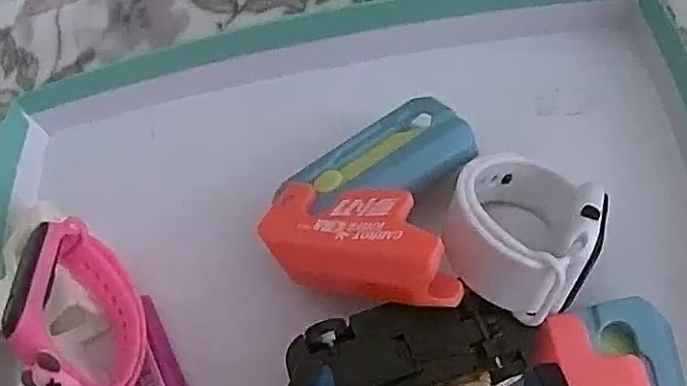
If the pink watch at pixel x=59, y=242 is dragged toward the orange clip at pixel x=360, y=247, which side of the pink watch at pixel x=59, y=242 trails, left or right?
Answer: left
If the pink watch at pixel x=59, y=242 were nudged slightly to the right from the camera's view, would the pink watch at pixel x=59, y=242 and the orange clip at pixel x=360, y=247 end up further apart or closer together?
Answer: closer together
